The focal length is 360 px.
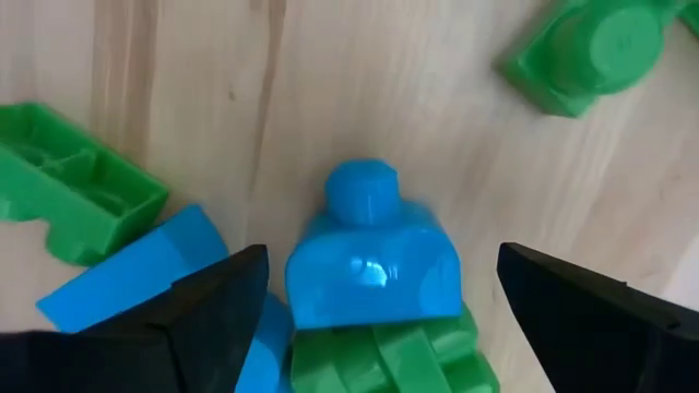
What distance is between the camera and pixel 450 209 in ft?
0.494

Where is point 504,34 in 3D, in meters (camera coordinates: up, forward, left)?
(0.061, 0.130, -0.057)

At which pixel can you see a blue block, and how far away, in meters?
(371, 257), 0.108 meters

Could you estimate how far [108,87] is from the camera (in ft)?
0.463

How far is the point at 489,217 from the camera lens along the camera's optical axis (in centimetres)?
15.1

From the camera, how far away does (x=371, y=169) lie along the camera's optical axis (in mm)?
118

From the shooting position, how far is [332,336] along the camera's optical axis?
0.134 m

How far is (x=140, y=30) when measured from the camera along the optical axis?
13.5 centimetres

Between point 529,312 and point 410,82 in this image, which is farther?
point 410,82

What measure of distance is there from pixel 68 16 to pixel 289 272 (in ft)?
0.432

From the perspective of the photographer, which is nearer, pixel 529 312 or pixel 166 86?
pixel 529 312

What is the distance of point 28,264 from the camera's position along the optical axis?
166mm

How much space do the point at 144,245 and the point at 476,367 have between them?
129 millimetres

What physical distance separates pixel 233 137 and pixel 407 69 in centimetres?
7.6

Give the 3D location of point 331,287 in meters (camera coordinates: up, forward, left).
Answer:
(-0.028, 0.110, 0.007)

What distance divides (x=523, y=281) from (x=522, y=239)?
6.8cm

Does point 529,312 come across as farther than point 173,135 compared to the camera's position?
No

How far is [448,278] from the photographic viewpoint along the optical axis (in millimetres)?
110
